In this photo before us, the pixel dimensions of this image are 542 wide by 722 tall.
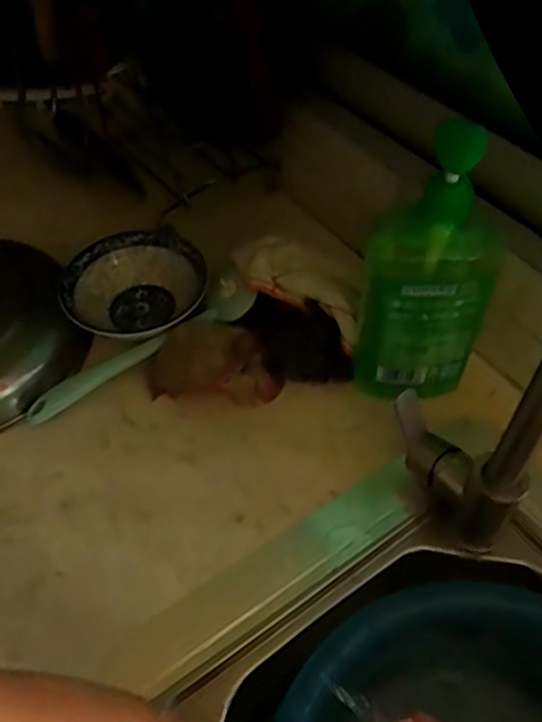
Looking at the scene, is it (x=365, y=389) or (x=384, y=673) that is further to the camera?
(x=365, y=389)

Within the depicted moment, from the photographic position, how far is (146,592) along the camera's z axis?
1.572ft

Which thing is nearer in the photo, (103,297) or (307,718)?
(307,718)

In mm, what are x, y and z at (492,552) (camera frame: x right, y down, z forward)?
(180, 155, 497)

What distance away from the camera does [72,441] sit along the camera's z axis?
0.565m

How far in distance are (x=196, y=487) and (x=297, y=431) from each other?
106mm

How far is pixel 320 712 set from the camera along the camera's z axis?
427 mm

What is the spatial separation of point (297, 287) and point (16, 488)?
0.313 m

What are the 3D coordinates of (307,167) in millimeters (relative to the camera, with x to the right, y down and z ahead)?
(44, -233, 735)

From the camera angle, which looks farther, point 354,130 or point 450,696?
point 354,130

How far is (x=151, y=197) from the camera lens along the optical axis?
76.2 centimetres

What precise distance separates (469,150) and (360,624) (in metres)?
0.340

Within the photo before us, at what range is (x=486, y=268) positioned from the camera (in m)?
0.468

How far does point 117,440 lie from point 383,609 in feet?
0.902

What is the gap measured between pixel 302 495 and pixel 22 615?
0.241 m

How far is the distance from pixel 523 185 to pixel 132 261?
1.306ft

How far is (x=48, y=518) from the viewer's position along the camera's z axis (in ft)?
1.686

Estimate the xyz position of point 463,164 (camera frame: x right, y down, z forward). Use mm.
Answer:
(124, -127, 395)

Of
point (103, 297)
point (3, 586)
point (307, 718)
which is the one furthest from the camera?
point (103, 297)

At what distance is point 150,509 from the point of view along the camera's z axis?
518 millimetres

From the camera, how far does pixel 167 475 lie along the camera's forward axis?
53.5 centimetres

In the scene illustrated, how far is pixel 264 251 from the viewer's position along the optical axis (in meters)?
0.596

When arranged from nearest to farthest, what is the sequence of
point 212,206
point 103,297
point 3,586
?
1. point 3,586
2. point 103,297
3. point 212,206
